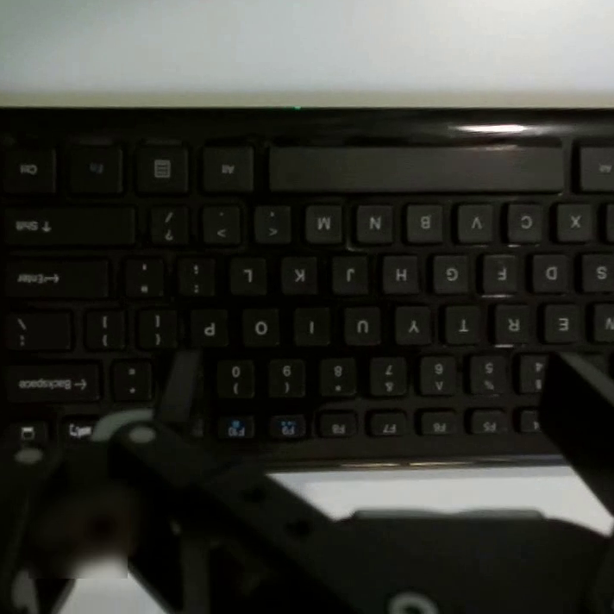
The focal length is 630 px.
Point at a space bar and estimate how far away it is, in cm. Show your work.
Position in the image: (366, 168)
Opposite edges: (269, 169), (563, 168)
Apparent size = sqrt((563 - 269)^2 + (169 - 168)^2) = 294 px
Actual size: about 10.9 cm
Distance from the camera = focal length * actual size / apparent size = 630 * 10.9 / 294 = 23.4 cm
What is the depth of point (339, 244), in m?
0.234
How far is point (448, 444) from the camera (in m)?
0.240
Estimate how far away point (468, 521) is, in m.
0.096
